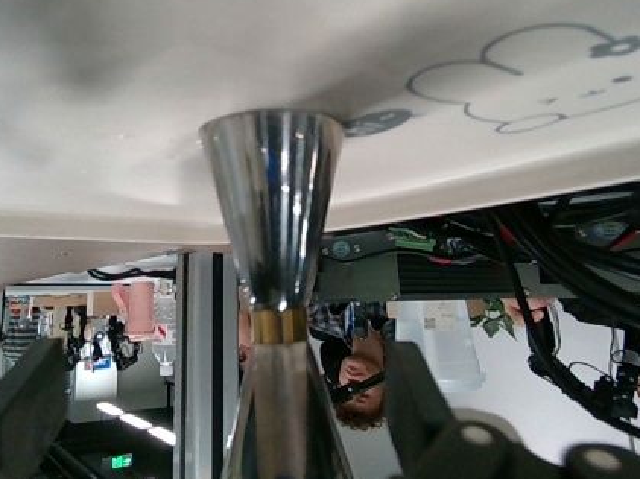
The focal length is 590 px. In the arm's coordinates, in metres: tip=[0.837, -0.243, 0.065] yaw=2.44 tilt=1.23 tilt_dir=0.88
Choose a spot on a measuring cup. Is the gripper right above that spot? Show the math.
Measuring cup: at (274, 288)
Spot straight below the gripper: (219, 149)
Error right in the picture: about 0.015 m
Error up in the picture: about 0.021 m (as if seen from straight overhead; perspective puts the point's pixel below the landing spot)
Picture right, in the arm's axes = (cos(yaw), sin(yaw)) = (cos(2.44), sin(2.44)) = (-0.764, 0.645)
Picture up, in the arm's axes = (-sin(yaw), cos(yaw)) = (-0.645, -0.764)
Move = error right * picture right + error up * picture up = 0.015 * (-0.764, 0.645) + 0.021 * (-0.645, -0.764) = (-0.025, -0.006) m
New position = tip + move = (0.837, -0.243) + (-0.025, -0.006) = (0.812, -0.249) m
Length of the move = sqrt((-0.025)^2 + (-0.006)^2) = 0.026 m
Lined up (within 0.02 m)? 0.026 >= 0.02, so no
